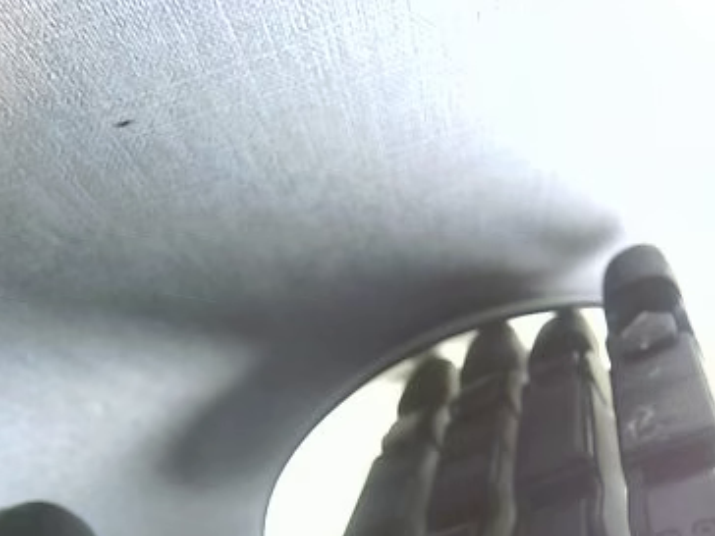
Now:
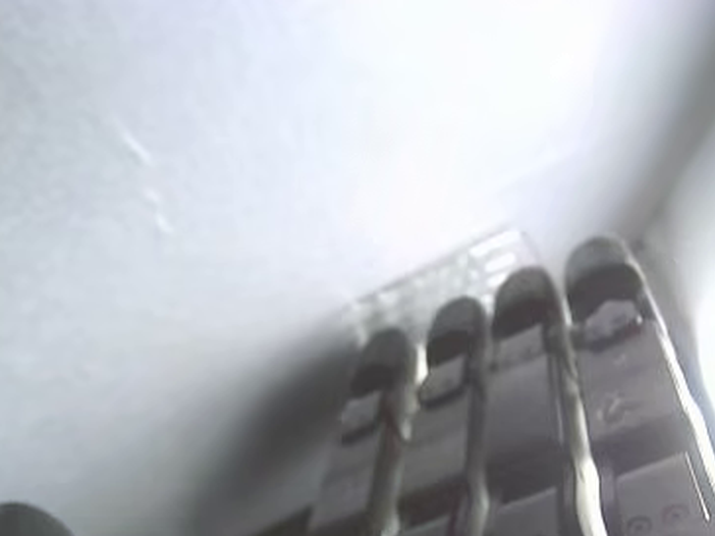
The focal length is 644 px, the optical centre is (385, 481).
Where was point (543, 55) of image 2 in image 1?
out of view
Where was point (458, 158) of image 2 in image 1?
out of view
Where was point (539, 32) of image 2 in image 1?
out of view
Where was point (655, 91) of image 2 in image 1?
out of view
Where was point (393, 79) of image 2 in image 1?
out of view
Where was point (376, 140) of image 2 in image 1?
out of view
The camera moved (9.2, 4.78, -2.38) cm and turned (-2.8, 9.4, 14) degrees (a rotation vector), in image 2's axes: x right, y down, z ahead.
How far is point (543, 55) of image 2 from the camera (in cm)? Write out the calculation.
Same point in image 1: out of view, so can't triangulate
Depth by eye ≈ 28.5 cm
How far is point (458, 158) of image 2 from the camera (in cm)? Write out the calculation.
Same point in image 1: out of view, so can't triangulate
Depth by eye ≈ 32.3 cm
